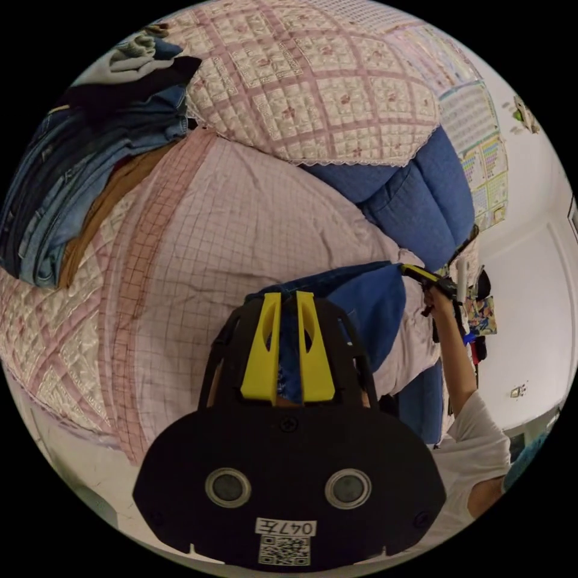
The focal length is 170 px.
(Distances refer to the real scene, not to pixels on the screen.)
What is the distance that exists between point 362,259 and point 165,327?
768 millimetres

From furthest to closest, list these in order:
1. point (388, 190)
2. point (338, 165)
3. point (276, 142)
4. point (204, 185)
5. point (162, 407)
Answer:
point (388, 190)
point (338, 165)
point (276, 142)
point (204, 185)
point (162, 407)

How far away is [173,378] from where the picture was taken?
0.786 feet

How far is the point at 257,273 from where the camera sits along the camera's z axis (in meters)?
0.413

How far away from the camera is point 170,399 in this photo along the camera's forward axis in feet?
0.731

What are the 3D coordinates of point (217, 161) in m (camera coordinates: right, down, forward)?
(-0.246, -0.438, 0.425)

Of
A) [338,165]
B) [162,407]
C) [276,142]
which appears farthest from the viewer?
[338,165]

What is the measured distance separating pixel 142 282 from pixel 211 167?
40.5cm

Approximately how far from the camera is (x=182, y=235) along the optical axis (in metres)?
0.322

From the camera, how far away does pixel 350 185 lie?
0.734 metres

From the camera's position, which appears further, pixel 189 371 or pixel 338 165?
pixel 338 165

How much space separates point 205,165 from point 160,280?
1.289ft

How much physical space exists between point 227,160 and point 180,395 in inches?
26.69

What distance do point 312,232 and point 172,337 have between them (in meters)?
0.531

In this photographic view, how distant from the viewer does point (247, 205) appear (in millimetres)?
454

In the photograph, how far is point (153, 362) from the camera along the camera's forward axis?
22.6cm

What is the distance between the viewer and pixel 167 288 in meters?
0.278

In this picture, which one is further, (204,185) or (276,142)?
(276,142)

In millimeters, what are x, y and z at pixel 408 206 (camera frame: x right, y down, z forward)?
(738, -546, 831)

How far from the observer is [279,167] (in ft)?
1.863

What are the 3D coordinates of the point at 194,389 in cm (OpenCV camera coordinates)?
(-18.3, 18.1, 25.4)

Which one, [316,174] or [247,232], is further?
[316,174]

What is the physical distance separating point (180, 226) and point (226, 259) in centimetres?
13.8
